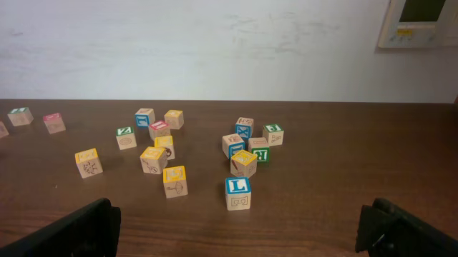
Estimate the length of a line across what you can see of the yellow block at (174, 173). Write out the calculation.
Actual size ≈ 3.0 cm
Opposite edges: (163, 175), (184, 172)
Size in pixels = √((184 - 163)² + (175 - 172)²) = 21 px
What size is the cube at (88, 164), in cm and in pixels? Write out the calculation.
Actual size ≈ 4.1 cm
Opposite edges: (84, 151), (92, 175)
Size in pixels = √((92 - 84)² + (175 - 151)²) = 25 px
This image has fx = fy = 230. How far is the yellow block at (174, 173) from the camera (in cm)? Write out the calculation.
Depth = focal length × actual size / size in pixels = 230 × 3.0 / 21 = 32.9 cm
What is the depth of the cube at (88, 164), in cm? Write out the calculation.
Depth = focal length × actual size / size in pixels = 230 × 4.1 / 25 = 37.7 cm
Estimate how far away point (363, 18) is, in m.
0.520
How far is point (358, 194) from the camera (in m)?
0.333
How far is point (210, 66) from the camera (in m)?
0.592
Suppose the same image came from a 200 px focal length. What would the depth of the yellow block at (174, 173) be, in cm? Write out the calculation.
Depth = focal length × actual size / size in pixels = 200 × 3.0 / 21 = 28.6 cm
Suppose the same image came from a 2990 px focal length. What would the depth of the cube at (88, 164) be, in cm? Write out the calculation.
Depth = focal length × actual size / size in pixels = 2990 × 4.1 / 25 = 490.4 cm
